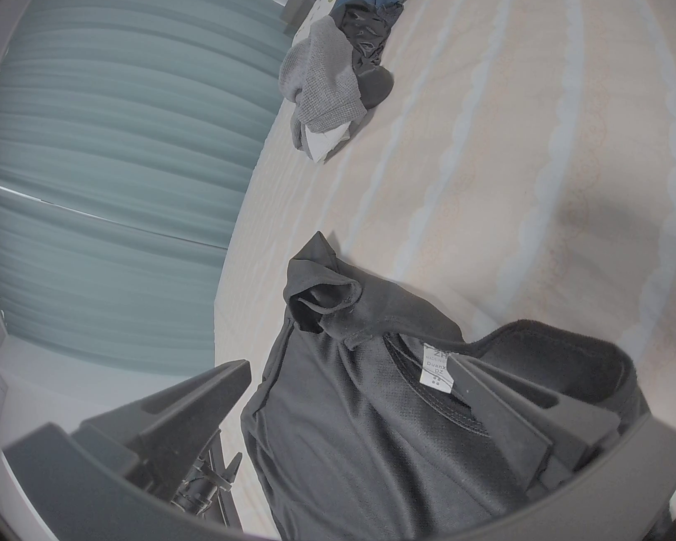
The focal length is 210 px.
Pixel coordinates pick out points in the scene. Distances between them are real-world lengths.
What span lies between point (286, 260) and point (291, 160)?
0.855 ft

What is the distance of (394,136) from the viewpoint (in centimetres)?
19.3

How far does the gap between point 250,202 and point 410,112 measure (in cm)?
80.0

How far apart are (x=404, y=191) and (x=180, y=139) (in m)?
1.47

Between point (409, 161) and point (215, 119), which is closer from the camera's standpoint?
point (409, 161)

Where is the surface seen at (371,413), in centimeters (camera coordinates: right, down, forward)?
(2.6, 11.3, 15.3)

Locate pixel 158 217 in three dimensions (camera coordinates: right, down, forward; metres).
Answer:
(-1.186, -0.329, 1.143)

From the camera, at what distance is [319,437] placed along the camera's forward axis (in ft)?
0.65

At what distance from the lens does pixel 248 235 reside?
70.1 centimetres

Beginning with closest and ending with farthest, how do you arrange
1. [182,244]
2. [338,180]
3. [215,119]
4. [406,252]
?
[406,252] → [338,180] → [215,119] → [182,244]

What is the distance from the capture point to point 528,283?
9.1 centimetres

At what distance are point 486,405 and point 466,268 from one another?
8.3 cm

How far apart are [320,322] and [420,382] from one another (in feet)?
0.38

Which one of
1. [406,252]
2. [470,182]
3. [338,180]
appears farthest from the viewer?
[338,180]

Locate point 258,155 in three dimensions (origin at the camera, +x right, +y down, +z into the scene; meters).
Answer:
(-0.525, -0.737, 1.237)

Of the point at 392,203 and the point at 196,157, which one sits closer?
the point at 392,203

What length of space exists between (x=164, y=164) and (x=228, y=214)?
0.54m

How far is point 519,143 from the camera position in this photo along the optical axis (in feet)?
0.32

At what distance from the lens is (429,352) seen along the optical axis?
122mm

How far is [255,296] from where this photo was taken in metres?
0.48

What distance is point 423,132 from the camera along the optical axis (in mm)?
162

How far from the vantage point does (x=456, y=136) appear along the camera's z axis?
135 mm

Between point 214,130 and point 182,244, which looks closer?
point 214,130
